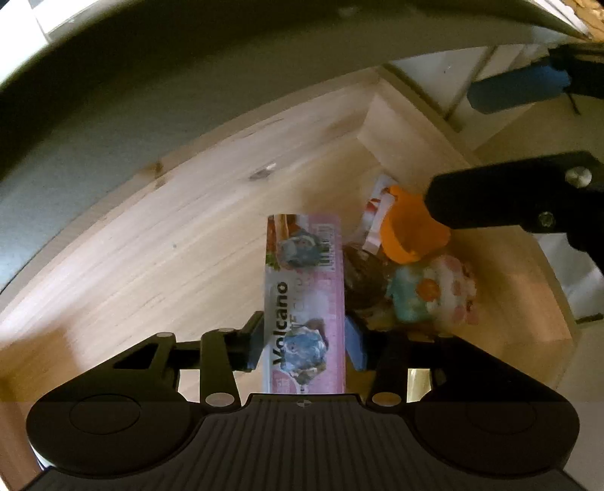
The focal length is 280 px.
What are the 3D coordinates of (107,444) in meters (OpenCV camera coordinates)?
(-0.040, 0.039, 0.036)

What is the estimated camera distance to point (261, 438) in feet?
0.15

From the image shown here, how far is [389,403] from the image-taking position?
0.06 meters

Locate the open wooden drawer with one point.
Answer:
[211,212]

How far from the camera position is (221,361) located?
0.08 meters

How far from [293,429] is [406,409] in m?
0.03

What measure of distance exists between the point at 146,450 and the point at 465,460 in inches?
2.49

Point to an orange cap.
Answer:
(411,230)

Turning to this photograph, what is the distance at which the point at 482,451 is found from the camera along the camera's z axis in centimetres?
3.8

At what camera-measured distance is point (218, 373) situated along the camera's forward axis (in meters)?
0.07

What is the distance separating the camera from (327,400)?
60 millimetres

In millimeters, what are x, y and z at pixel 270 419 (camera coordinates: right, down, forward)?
(-7, 36, 53)

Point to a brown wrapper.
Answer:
(364, 276)

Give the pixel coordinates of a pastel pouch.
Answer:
(434,291)

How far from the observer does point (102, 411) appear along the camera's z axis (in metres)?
0.04

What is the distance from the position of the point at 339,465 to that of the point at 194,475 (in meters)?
0.03

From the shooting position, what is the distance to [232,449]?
1.72 inches

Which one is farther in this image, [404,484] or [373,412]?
[373,412]

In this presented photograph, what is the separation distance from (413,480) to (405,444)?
10 millimetres
